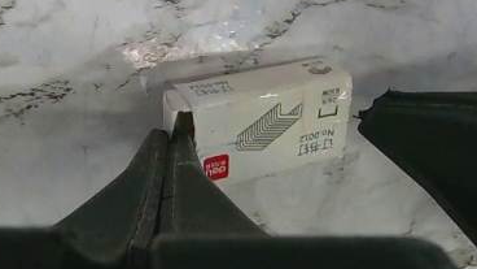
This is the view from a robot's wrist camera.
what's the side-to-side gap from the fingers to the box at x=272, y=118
0.031 metres right
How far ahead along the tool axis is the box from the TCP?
around 0.007 metres
